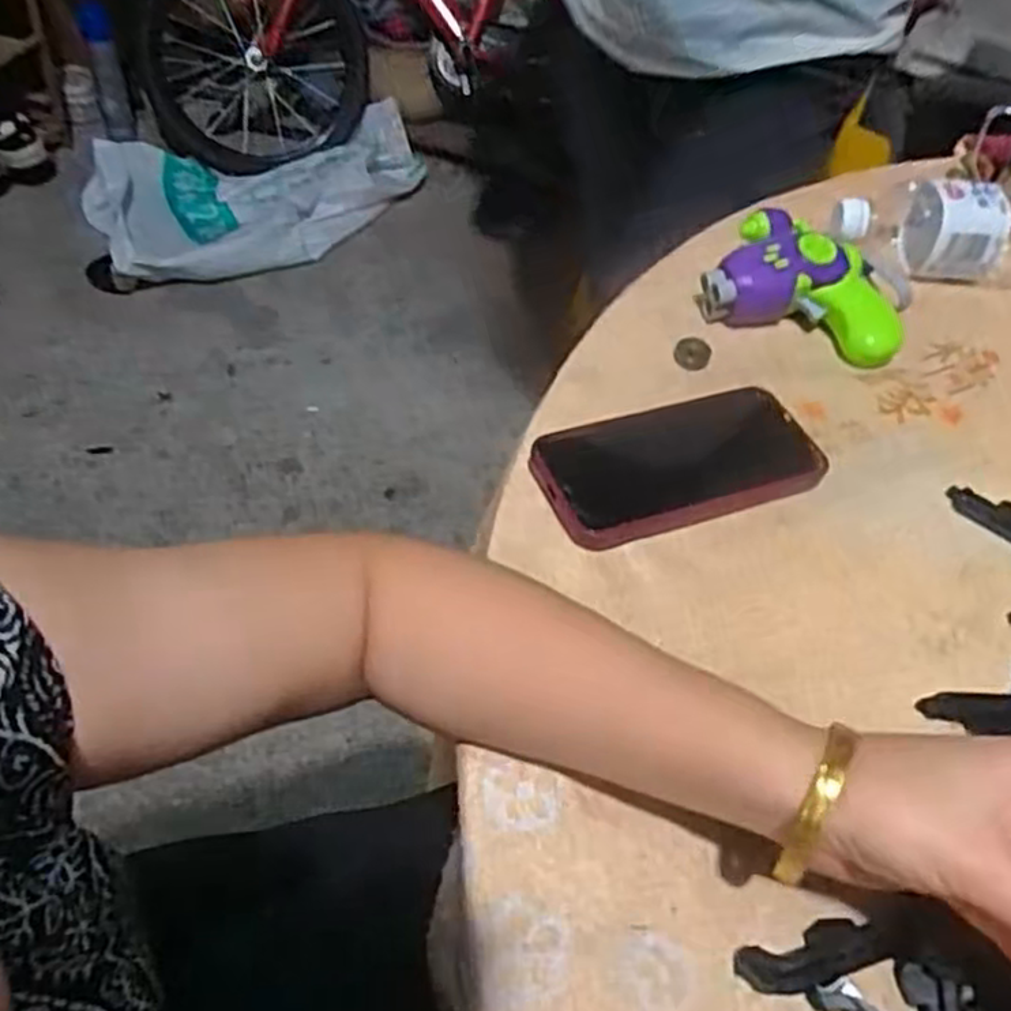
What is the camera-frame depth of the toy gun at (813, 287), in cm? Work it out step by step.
Edges: (700, 278), (902, 341)
Physical size parallel to the image plane ≈ 14.4 cm
Size in the image = √((902 - 700)² + (341 - 278)²) = 212 px
Focal length ≈ 890 px
Distance = focal length · physical size / size in the image = 890 · 14.4 / 212 = 60.5 cm
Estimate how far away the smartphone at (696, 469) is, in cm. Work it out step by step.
Edges: (547, 500), (809, 435)
Physical size parallel to the image plane ≈ 15.4 cm
Size in the image = √((809 - 547)² + (500 - 435)²) = 270 px
Distance = focal length · physical size / size in the image = 890 · 15.4 / 270 = 50.8 cm
